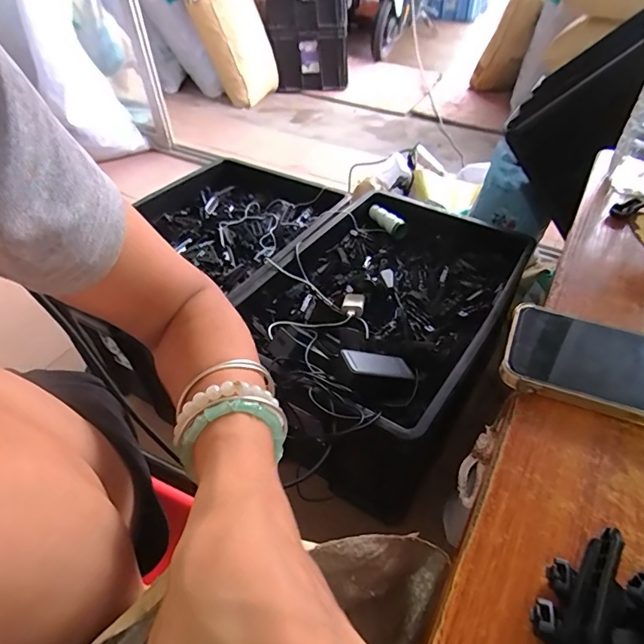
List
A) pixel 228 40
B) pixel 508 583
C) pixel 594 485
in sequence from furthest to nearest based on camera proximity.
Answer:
pixel 228 40, pixel 594 485, pixel 508 583

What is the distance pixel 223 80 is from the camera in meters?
2.450

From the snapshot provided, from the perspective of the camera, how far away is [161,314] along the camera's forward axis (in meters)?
0.284

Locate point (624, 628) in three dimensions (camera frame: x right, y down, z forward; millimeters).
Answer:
(132, 134, 176)

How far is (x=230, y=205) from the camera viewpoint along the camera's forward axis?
115.1cm

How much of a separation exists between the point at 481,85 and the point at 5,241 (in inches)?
107.76

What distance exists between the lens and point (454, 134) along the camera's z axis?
7.100ft

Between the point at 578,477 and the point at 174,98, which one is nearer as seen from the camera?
the point at 578,477

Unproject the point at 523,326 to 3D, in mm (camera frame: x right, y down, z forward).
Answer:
(151, 3, 322)

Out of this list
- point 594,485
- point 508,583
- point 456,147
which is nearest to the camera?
point 508,583

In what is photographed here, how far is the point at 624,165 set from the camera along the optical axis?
0.488m

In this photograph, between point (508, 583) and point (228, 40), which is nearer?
point (508, 583)

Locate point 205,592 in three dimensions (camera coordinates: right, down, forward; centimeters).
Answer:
(-3.5, 8.3, 13.3)

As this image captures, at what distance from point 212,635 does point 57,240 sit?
0.187 meters

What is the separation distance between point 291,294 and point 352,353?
0.262 m

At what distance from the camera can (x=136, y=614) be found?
0.186 meters

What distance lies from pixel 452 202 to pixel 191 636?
1.370 m

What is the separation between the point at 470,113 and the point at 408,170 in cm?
137.6

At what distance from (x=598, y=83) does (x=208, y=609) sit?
969mm

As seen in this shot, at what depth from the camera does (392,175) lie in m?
1.281

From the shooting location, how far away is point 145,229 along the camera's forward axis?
0.289 meters

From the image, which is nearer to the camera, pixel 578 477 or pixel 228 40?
pixel 578 477

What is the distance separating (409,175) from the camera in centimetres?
125.2
